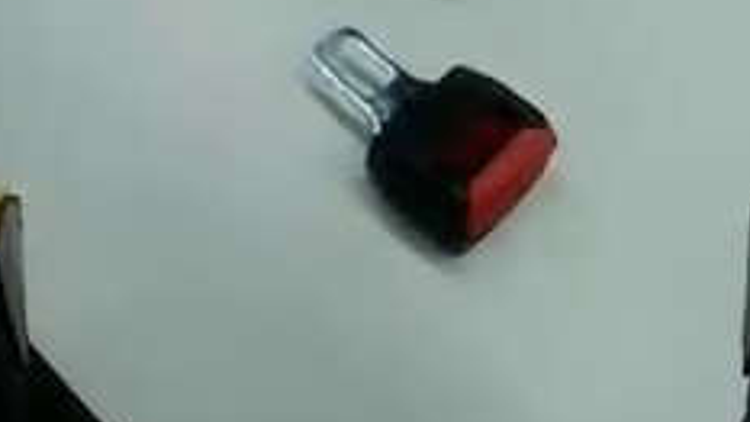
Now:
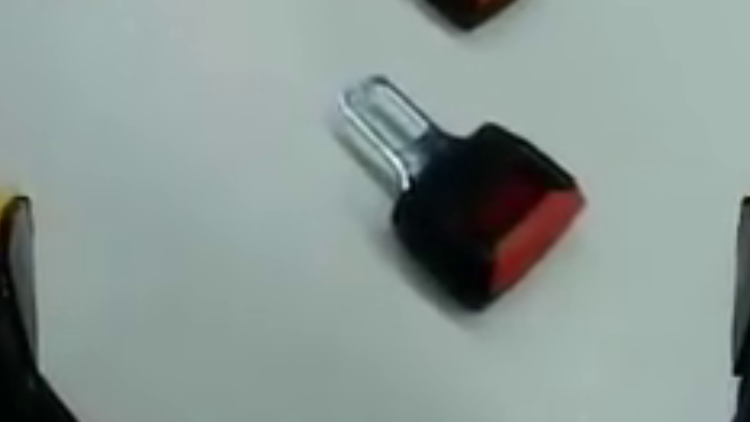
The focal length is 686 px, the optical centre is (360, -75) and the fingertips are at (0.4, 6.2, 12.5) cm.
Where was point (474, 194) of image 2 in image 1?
[446, 136]
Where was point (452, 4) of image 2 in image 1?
out of view
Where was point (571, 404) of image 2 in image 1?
[559, 349]
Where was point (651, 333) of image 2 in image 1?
[637, 275]
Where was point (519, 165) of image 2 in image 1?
[490, 106]
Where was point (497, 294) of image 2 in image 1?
[476, 237]
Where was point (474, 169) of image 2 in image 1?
[444, 111]
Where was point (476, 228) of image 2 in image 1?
[447, 166]
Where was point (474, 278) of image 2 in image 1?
[450, 219]
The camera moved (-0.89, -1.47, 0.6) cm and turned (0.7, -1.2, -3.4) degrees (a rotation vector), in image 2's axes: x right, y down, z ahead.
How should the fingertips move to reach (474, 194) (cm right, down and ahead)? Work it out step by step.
In image 1: (446, 136)
Lens distortion: too large to triangulate
Depth by eye ≈ 21.3 cm
Right of the camera ≈ 3.8 cm
Down from the camera ≈ 8.9 cm
From the fingertips = (right, down, depth) - fingertips = (3.8, 8.9, 21.3) - (0.4, 6.2, 12.5) = (3.4, 2.7, 8.8) cm
Between the fingers? no
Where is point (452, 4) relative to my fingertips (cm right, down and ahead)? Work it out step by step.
In image 1: out of view, so can't triangulate
Depth by eye ≈ 28.8 cm
Right of the camera = (x - centre x) × depth / focal length = (452 - 360) × 28.8 / 686 = 3.9 cm
Down from the camera = (y - centre y) × depth / focal length = (4 - (-75)) × 28.8 / 686 = 3.3 cm
From the fingertips = (right, down, depth) - fingertips = (3.9, 3.3, 28.8) - (0.4, 6.2, 12.5) = (3.5, -2.9, 16.3) cm
Between the fingers? no
